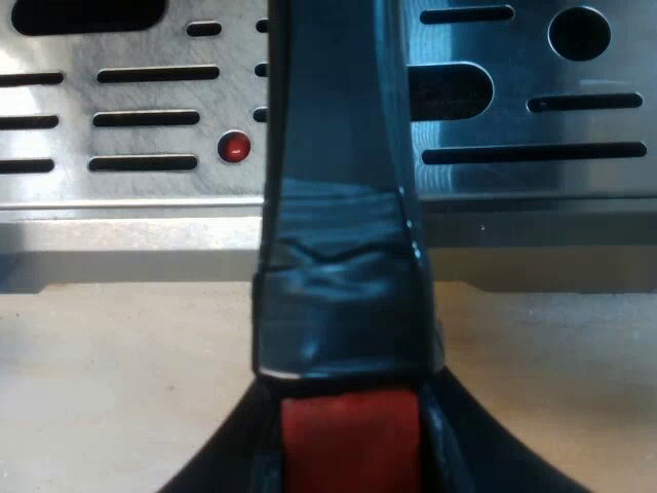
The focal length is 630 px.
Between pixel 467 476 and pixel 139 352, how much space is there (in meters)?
0.206

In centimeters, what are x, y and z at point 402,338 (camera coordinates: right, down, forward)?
(0.9, 1.1, 8.7)

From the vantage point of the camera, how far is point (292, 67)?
3.74 inches

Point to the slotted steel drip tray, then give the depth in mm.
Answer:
(534,103), 196 mm

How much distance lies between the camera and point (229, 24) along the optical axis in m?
0.214

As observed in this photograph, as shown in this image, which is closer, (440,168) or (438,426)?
(438,426)

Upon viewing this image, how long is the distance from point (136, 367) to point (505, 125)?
0.168 metres

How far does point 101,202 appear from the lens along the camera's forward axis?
0.679 ft

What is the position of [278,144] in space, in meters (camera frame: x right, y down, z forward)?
(-0.009, -0.017, 0.093)

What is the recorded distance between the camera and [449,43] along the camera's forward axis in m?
0.203

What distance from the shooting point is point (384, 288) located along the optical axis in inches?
3.46

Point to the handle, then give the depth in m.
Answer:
(339, 205), 0.090 m

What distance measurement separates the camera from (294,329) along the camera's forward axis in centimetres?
8.7

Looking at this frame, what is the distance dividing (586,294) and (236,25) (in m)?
0.160

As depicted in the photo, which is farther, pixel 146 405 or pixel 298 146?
pixel 146 405

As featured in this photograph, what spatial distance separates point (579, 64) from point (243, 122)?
10.7cm

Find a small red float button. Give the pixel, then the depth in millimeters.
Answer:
(234,146), 206 millimeters

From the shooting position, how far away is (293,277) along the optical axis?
0.088 meters

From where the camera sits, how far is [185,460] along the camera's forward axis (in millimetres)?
244

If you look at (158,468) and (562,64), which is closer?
(562,64)
